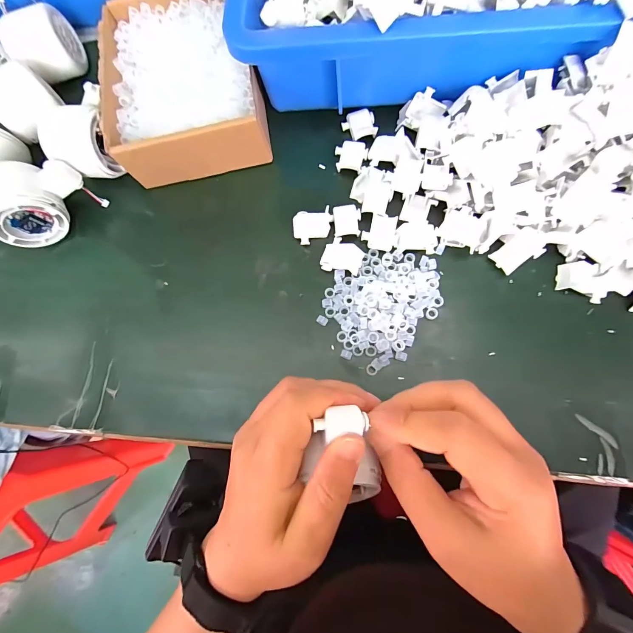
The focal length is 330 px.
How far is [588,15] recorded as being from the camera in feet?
0.710

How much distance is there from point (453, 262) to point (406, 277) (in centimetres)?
4.3

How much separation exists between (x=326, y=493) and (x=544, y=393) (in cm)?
18.4

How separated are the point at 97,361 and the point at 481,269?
0.333m

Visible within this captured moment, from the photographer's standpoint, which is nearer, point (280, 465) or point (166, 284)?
point (280, 465)

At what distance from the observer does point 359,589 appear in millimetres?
304

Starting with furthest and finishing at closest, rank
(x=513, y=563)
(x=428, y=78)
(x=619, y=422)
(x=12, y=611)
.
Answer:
(x=12, y=611)
(x=428, y=78)
(x=619, y=422)
(x=513, y=563)

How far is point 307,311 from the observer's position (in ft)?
0.909

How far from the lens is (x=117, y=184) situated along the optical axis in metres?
0.332

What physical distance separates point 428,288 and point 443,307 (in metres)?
0.020

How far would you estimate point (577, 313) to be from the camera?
10.03 inches

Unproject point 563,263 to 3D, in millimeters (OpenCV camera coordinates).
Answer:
(193, -42, 259)

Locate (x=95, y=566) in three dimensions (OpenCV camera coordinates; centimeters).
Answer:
(-66.3, 75.0, 99.4)

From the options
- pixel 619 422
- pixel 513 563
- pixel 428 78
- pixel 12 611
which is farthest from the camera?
pixel 12 611

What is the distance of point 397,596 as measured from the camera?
0.294 meters

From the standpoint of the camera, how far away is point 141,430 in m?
0.266

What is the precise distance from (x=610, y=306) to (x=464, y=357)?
115 mm

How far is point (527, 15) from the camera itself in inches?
8.86

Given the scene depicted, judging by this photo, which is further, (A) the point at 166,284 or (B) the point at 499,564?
(A) the point at 166,284

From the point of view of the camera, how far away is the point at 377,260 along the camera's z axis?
0.914ft

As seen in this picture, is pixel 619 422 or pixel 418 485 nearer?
pixel 418 485

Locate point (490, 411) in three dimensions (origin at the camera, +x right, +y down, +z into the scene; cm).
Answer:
(9.0, 4.9, 17.1)

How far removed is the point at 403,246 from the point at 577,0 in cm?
18.7
